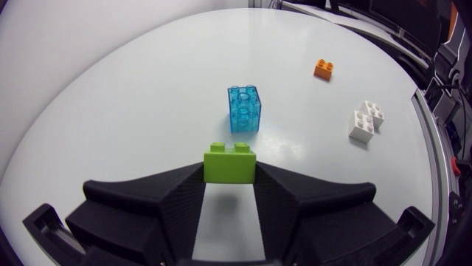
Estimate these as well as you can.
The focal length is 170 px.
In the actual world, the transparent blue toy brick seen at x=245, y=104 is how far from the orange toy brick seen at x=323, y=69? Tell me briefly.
Looks like 18.3 centimetres.

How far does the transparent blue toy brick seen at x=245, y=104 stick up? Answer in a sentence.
It stands 3.9 centimetres high.

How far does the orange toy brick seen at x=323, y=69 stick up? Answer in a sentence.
I'd say 2.3 centimetres.

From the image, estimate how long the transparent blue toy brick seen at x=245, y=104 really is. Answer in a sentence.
It's 4.7 centimetres long.

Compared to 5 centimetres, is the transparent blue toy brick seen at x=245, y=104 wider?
no

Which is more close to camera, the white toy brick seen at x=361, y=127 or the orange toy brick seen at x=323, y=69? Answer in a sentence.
That would be the white toy brick.

